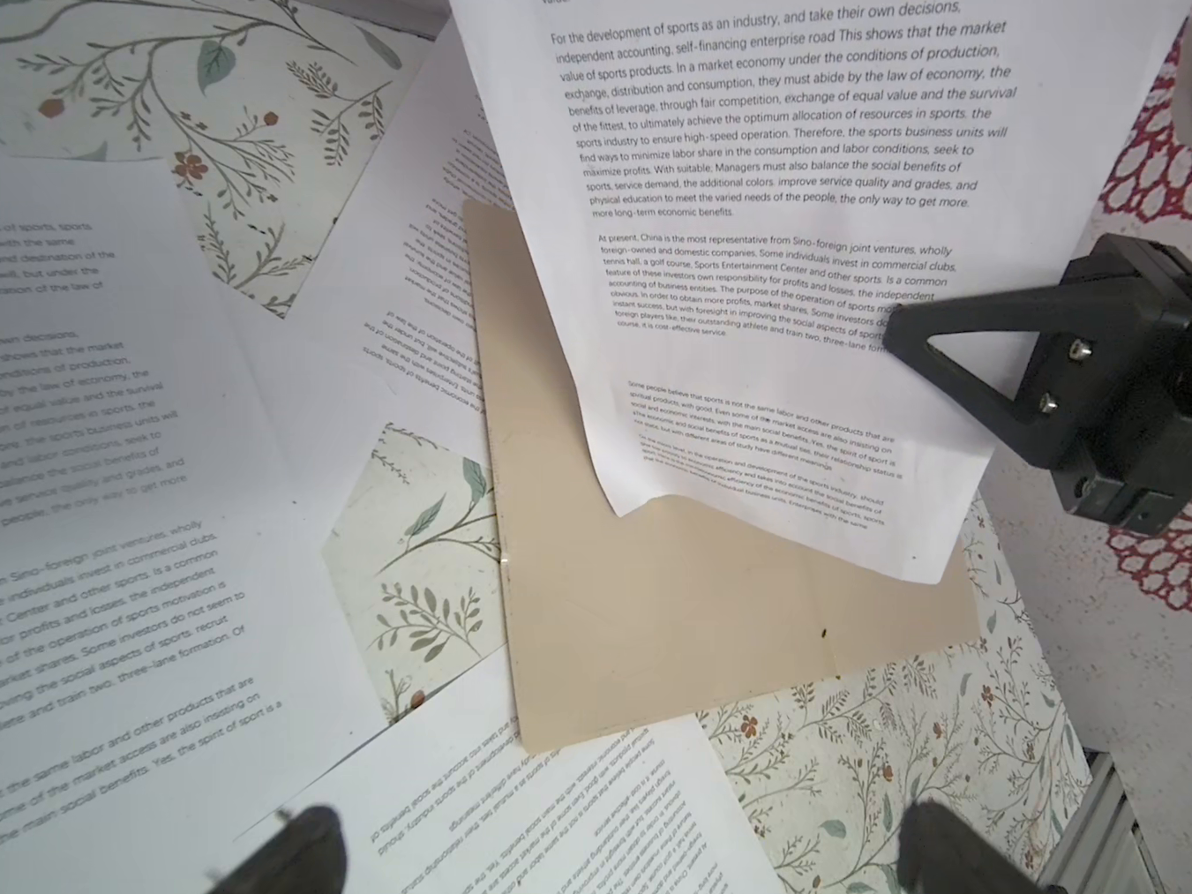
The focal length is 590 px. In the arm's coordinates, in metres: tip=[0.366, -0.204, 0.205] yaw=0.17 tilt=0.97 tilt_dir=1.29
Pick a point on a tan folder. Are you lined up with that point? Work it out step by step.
Tan folder: at (673, 612)
Going straight down, the gripper lands at: (372, 786)
Gap right in the image: about 0.163 m
Gap up in the image: about 0.086 m
Image right, in the arm's axes = (cos(yaw), sin(yaw)) = (cos(0.17), sin(0.17)) = (0.986, 0.169)
Image up, in the arm's axes = (-sin(yaw), cos(yaw)) = (-0.169, 0.986)
Move = gap right * image right + gap up * image up = 0.163 * (0.986, 0.169) + 0.086 * (-0.169, 0.986) = (0.146, 0.112) m
New position = tip + move = (0.366, -0.204) + (0.146, 0.112) = (0.512, -0.092) m
Length of the move = sqrt(0.146^2 + 0.112^2) = 0.184 m
Lined up (within 0.02 m)? 0.184 >= 0.02, so no
